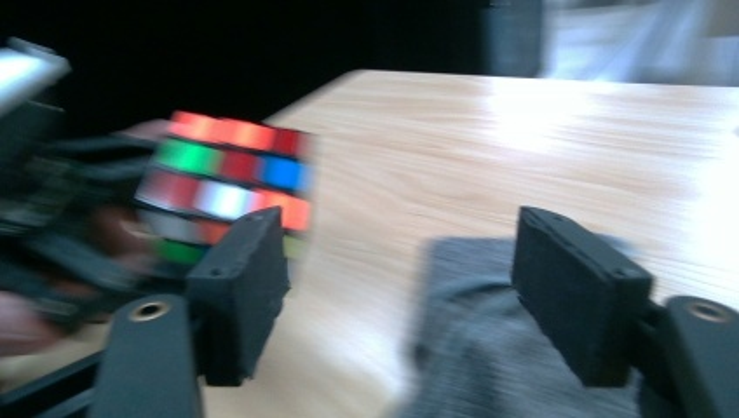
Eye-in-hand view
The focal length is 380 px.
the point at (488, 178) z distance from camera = 0.34 meters.
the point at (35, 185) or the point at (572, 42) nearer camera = The point at (35, 185).
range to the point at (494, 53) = 1.48 meters.
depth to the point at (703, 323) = 0.06 meters.
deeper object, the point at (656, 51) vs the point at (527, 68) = The point at (527, 68).
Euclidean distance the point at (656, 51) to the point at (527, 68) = 0.49 meters.
